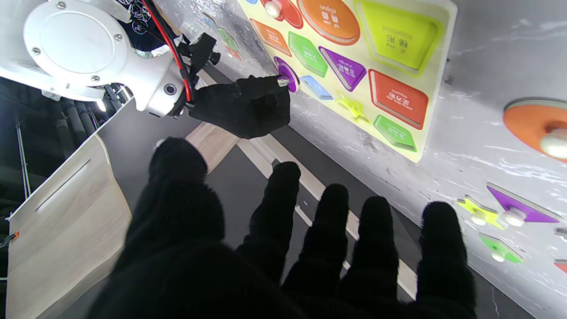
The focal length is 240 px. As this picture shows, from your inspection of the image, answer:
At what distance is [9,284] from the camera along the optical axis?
84.4 cm

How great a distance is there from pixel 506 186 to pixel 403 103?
94mm

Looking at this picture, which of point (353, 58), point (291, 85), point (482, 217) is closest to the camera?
point (353, 58)

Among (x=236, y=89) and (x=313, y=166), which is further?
(x=313, y=166)

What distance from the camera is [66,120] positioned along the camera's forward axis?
261.4cm

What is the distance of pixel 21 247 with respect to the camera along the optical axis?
0.898 metres

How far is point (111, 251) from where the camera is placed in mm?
732

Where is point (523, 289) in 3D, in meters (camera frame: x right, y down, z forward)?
(0.291, 0.163, 0.289)

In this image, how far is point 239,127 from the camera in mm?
324

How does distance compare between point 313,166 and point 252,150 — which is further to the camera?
point 252,150

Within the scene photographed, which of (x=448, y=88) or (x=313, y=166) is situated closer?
(x=448, y=88)

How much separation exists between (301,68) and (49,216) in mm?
1160

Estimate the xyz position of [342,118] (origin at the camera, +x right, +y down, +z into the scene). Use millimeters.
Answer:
(68, -45, 290)

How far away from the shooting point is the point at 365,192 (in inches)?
22.19

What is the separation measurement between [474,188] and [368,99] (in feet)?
0.381

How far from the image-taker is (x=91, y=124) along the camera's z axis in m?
2.548

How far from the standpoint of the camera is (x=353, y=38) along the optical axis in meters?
0.166

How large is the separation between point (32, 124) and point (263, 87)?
3330 mm

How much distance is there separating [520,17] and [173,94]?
0.289 meters

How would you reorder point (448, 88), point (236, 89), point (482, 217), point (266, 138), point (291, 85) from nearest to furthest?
point (448, 88)
point (482, 217)
point (236, 89)
point (291, 85)
point (266, 138)

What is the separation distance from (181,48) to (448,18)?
275 mm

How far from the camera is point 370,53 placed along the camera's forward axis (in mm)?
167

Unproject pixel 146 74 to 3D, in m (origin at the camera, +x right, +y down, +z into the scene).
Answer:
(-0.148, -0.087, 0.257)
